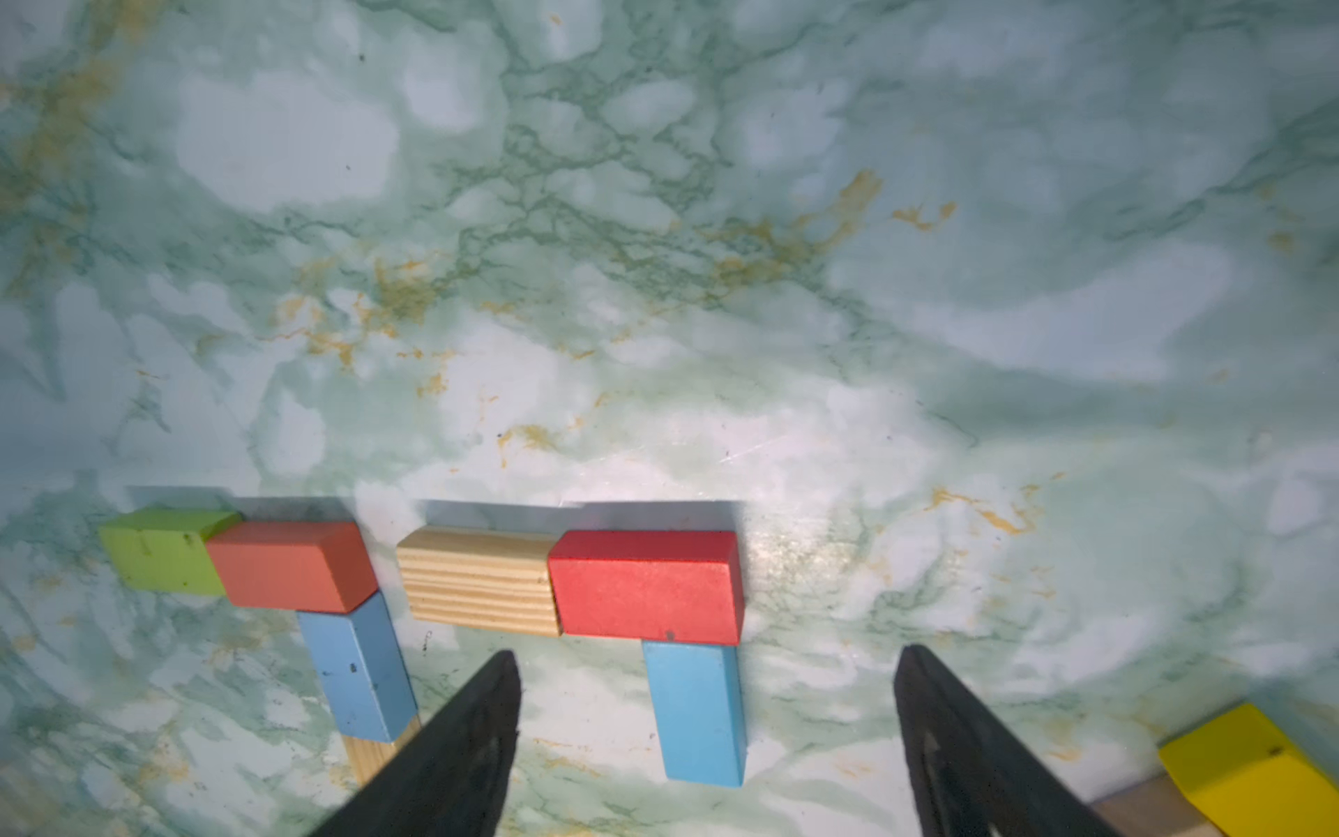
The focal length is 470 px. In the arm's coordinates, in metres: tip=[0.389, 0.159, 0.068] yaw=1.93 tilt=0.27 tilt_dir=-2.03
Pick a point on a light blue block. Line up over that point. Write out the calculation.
Light blue block: pixel (695, 711)
Where the gripper would land: (728, 545)
Offset right in the image ≈ -0.009 m
Offset up in the image ≈ -0.056 m
Image right, in the arm's axes = (cos(yaw), sin(yaw)) = (cos(1.93), sin(1.93)) = (-0.352, 0.936)
Image up, in the arm's axes = (-sin(yaw), cos(yaw)) = (-0.936, -0.352)
Move = offset right × image right + offset up × image up = -0.009 × (-0.352, 0.936) + (-0.056) × (-0.936, -0.352) = (0.056, 0.011) m
Target = tip + move = (0.389, 0.159) + (0.056, 0.011) = (0.445, 0.170) m
Distance to move = √(0.056² + 0.011²) = 0.057 m
Lined up before moving (within 0.02 m)? 0.057 ≥ 0.02, so no
